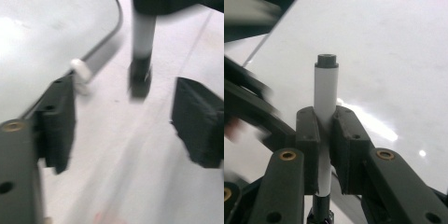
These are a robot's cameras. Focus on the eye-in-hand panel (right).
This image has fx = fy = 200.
Input: Could you work out the distance between the point at (x=317, y=18) and the point at (x=361, y=82)? Measure in centimetres.
Output: 13.1
Input: Tell me how far into the scene the point at (x=353, y=182) sits, measured from the camera. Measure in centimetres.
Output: 8.0
Input: Report the depth value at the point at (x=288, y=88). Measure in centimetres.
Output: 26.9
Input: Find the difference in distance from the camera, the point at (x=317, y=18) versus the point at (x=230, y=143). Measure in centimetres.
Output: 4.5
